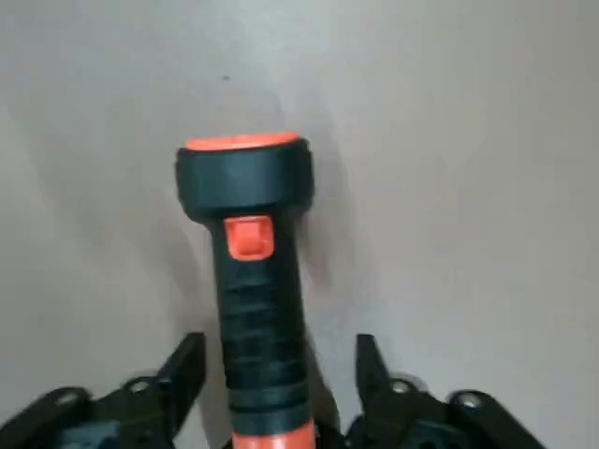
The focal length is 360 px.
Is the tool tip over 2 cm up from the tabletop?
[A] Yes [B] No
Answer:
A
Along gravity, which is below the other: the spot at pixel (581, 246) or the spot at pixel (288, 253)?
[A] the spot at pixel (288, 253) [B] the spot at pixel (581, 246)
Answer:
B
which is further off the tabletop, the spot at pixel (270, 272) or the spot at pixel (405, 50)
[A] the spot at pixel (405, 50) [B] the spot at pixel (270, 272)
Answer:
B
